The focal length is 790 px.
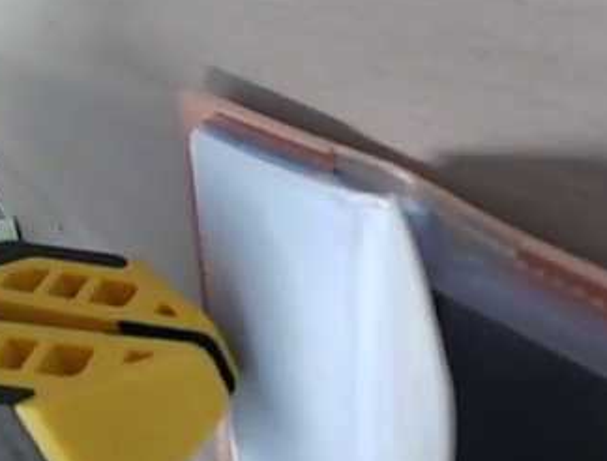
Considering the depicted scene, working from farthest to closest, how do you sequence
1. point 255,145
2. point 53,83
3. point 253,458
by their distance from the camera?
point 53,83, point 253,458, point 255,145

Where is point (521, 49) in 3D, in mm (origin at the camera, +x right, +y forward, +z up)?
(26, 92, 22)

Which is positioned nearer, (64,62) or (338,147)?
(338,147)

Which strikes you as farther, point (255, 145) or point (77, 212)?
point (77, 212)

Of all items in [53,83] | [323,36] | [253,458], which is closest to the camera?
[323,36]

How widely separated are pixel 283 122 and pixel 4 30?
1.096 feet

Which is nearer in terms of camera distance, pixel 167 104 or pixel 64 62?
pixel 167 104

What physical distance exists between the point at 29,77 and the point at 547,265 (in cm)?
33.2

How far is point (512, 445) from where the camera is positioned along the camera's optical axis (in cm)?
10.0

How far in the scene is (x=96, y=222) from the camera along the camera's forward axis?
294 mm

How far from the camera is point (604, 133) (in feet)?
0.274

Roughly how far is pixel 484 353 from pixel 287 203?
0.047 metres

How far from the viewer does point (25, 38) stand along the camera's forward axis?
0.361 metres

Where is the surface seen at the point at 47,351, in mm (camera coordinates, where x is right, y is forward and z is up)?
(-51, 148, -23)

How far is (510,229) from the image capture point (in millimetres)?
99

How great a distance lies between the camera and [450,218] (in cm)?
10.7

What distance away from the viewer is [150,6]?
0.198m

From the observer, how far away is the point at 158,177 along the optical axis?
219 millimetres

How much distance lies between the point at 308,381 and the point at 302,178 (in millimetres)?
37

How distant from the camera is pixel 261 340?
0.508ft

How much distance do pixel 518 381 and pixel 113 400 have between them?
3.02 inches

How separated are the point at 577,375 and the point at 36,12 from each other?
30.7cm

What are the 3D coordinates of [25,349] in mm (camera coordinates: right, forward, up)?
(-58, 152, -23)
